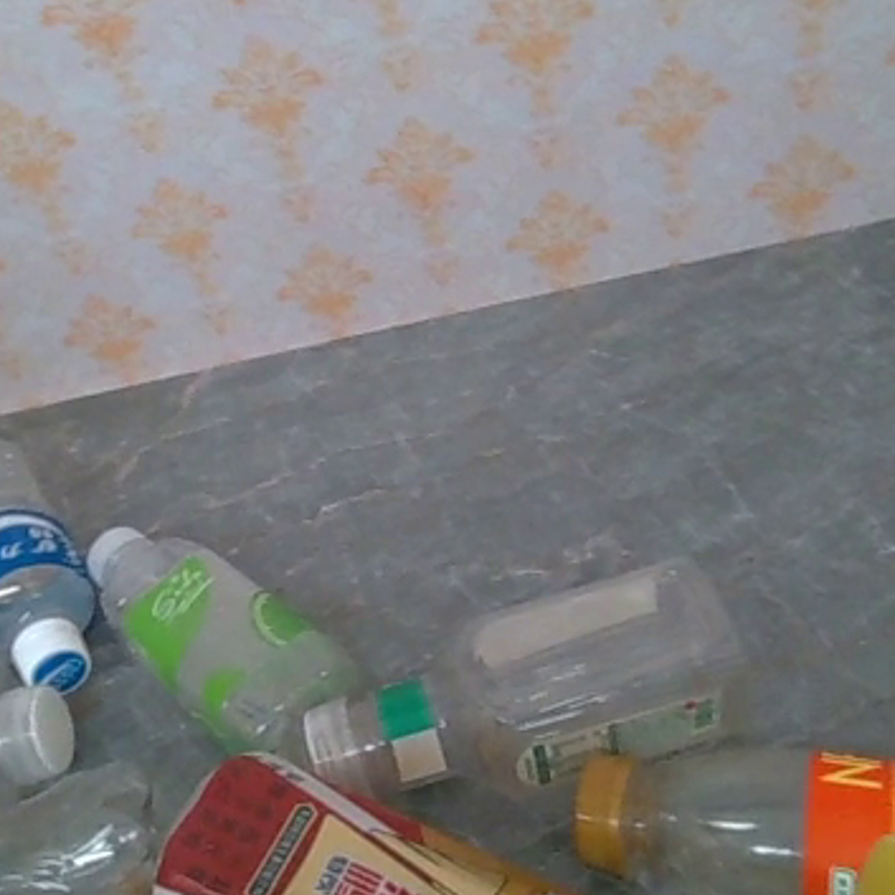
### In a per-half count of items, which half's total, right or left, does the orange-label bottle at (855, 825) add to?
right

### If a card slides sideways across the lens and the orange-label bottle at (855, 825) is still visible after the green-label bottle at (216, 632) is hidden, which side did the card come from, left or right?
left

### A shout from the camera bounces off each object. Which of the orange-label bottle at (855, 825) or the blue-label bottle at (11, 574) sends its echo back slower?
the blue-label bottle

### With the camera's leftward direction counted as positive, is the sideways correction the gripper needs to line up with the green-label bottle at (216, 632) negative or positive?
positive

### From the camera's view, if a tape measure were pulled out from the blue-label bottle at (11, 574) to reach the gripper, which way would it extend, left or right?
right

